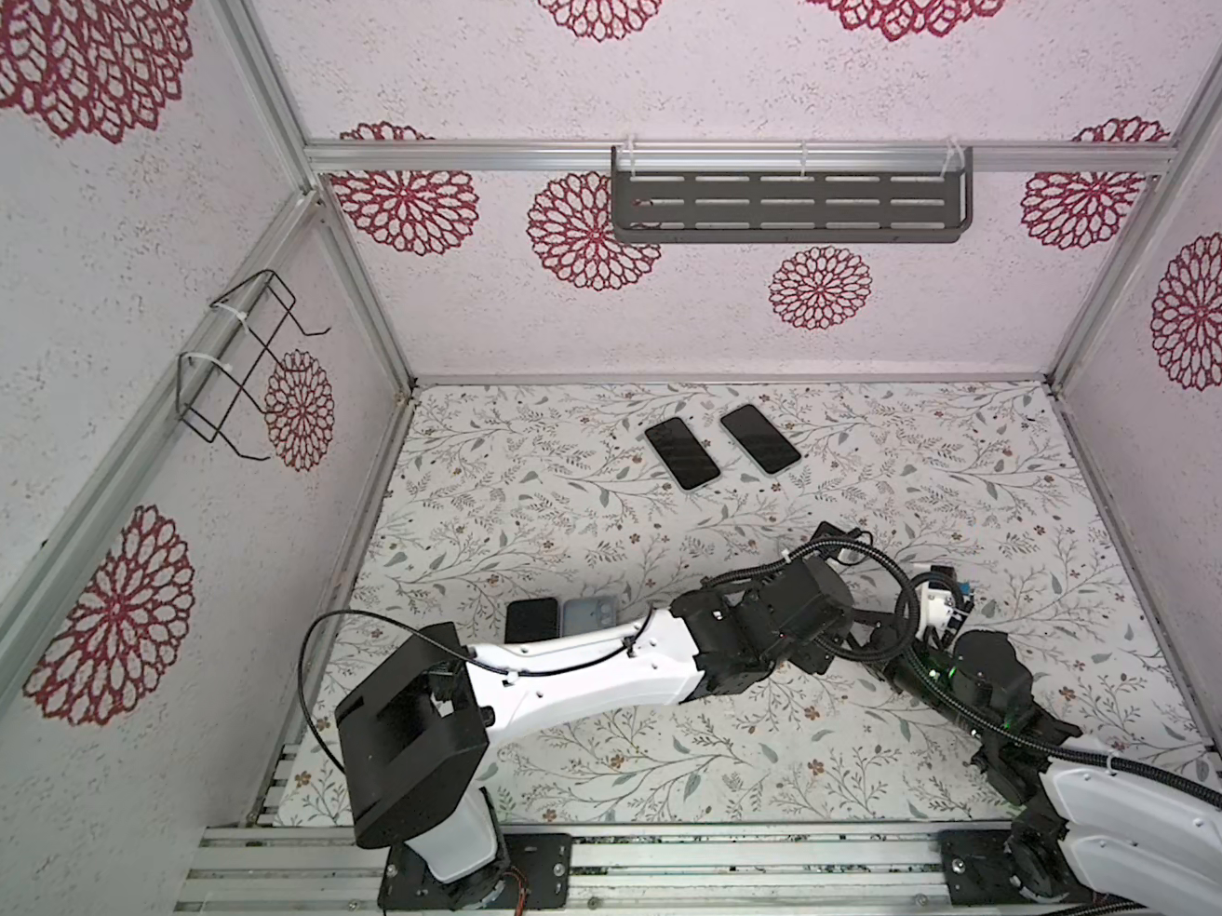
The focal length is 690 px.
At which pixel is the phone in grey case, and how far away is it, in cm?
(689, 462), 111.9 cm
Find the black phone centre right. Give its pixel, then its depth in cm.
(759, 437), 114.6 cm
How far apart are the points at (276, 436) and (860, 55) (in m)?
0.898
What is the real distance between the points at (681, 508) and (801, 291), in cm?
41.6
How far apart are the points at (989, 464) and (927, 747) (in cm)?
47.8
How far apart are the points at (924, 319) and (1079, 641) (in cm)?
56.2
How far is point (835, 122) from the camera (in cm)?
92.8
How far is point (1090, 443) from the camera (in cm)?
121.3
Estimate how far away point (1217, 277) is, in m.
0.913
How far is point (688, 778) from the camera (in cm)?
82.3
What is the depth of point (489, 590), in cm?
97.8
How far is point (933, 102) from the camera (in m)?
0.911
